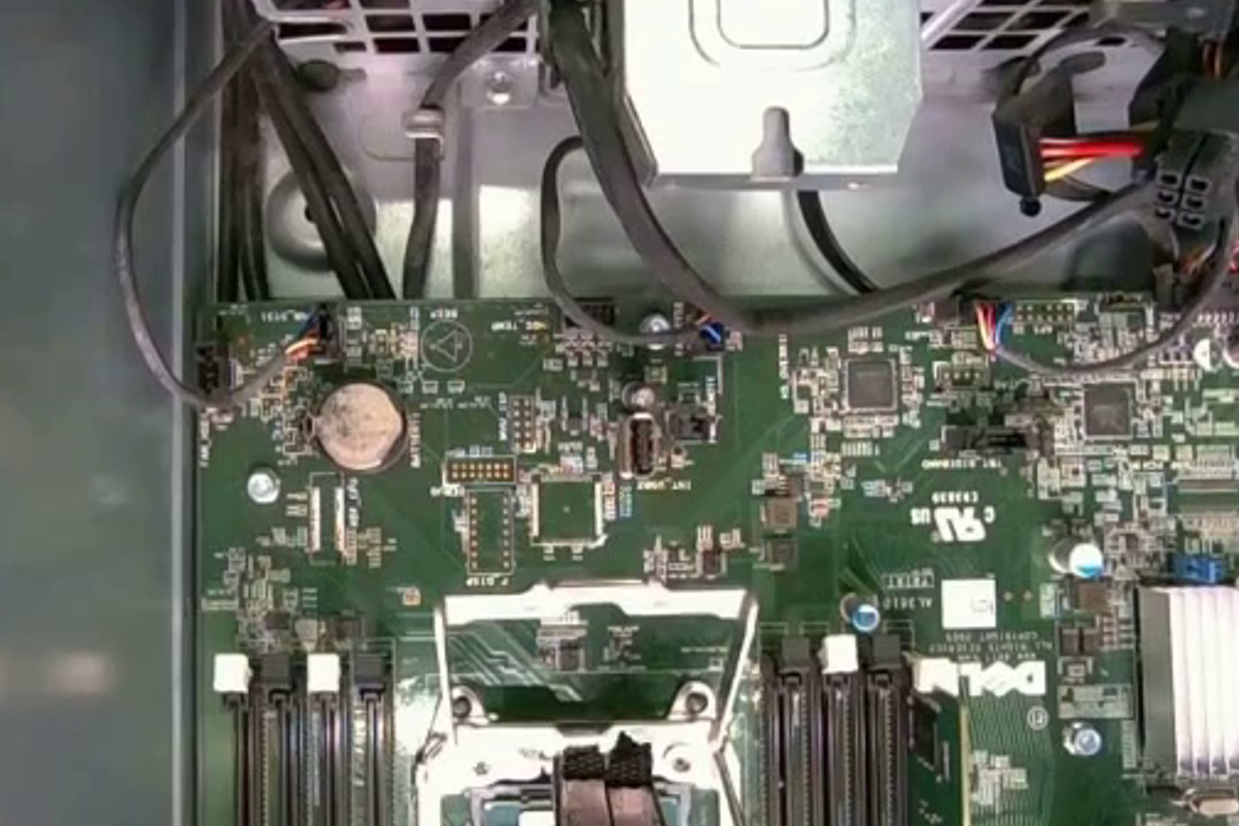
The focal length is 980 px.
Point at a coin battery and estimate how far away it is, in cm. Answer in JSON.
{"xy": [355, 426], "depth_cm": 22.7}
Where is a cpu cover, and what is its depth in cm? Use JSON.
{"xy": [519, 605], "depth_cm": 23.1}
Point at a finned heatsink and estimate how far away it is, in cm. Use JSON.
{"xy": [1227, 667], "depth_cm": 22.1}
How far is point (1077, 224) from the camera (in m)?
0.219
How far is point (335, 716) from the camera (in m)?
0.225
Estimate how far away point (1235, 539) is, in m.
0.234
